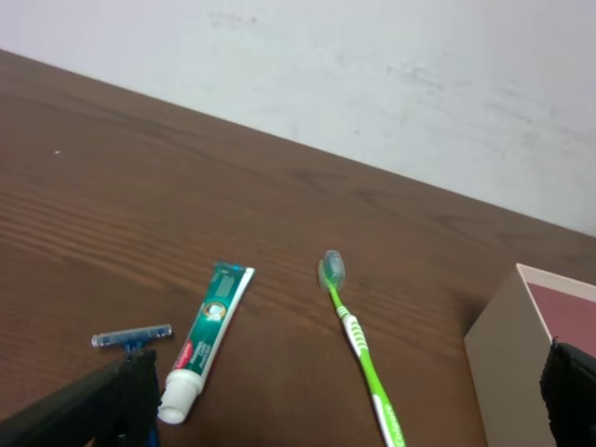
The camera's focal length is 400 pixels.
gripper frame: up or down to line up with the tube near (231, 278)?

down

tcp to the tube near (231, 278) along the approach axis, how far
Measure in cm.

20.2 cm

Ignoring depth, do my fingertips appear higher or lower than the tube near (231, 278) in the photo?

lower

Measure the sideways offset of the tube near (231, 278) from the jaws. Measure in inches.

left: 3.5 in

